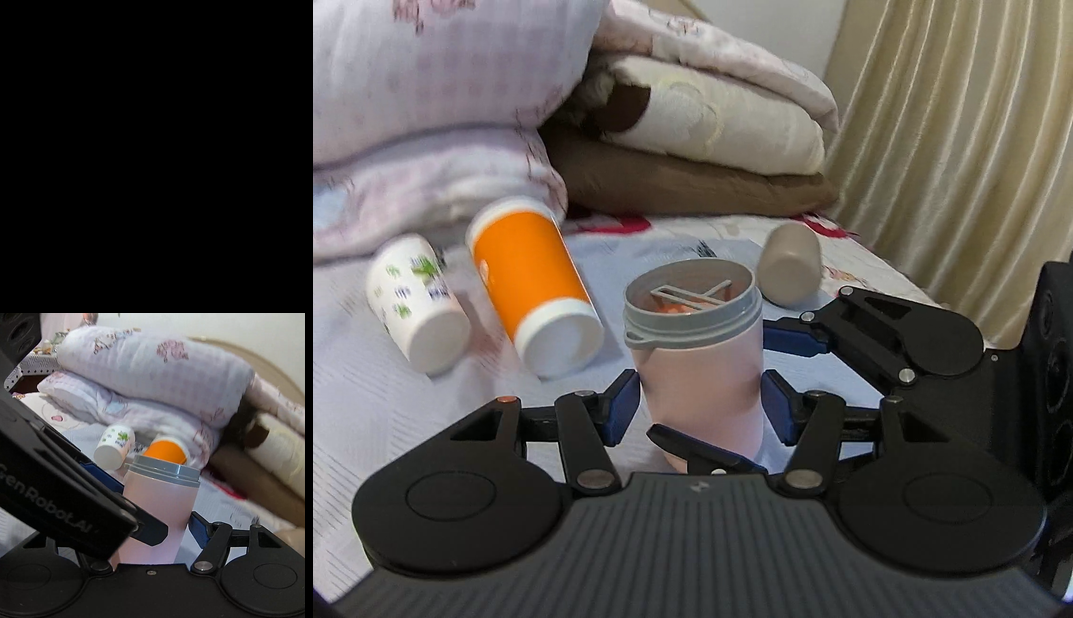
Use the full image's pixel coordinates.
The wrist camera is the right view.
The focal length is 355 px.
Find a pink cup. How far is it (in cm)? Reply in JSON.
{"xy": [702, 376], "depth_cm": 13.5}
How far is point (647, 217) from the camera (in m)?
0.558
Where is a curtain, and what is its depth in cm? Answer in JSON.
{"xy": [953, 143], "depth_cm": 78.3}
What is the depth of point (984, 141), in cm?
68.0
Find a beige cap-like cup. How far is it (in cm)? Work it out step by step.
Pixel: (791, 270)
Endpoints: (760, 256), (822, 274)
Span in the image = √((822 − 760)² + (274 − 256)²) = 65 px
True span ≈ 7.2 cm
Depth = focal length × true span ÷ span in the image = 355 × 7.2 ÷ 65 = 39.3 cm
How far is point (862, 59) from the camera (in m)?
0.972
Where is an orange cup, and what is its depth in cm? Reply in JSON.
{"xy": [534, 290], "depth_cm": 20.9}
